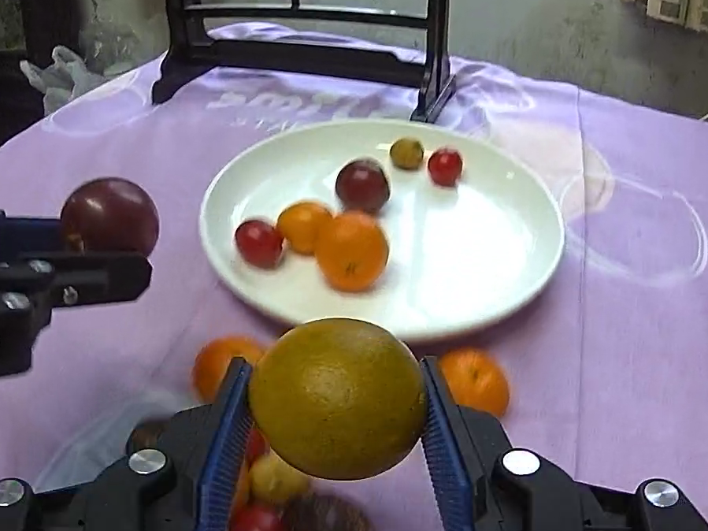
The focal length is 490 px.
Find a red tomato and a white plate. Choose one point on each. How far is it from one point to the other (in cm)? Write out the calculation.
Red tomato: pixel (261, 242), depth ≈ 30.6 cm
White plate: pixel (475, 249), depth ≈ 33.5 cm
Difference across the image ≈ 14.6 cm
Depth difference = 33.5 - 30.6 = 2.9 cm
Straight-line distance = sqrt(difference across the image^2 + depth difference^2) = sqrt(14.6^2 + 2.9^2) = 14.9 cm
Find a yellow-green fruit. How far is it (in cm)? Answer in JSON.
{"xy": [335, 391], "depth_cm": 9.4}
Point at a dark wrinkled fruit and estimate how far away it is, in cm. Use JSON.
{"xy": [331, 530], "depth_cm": 16.5}
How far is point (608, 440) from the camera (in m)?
0.216
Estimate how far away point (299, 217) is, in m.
0.317
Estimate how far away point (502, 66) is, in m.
1.043
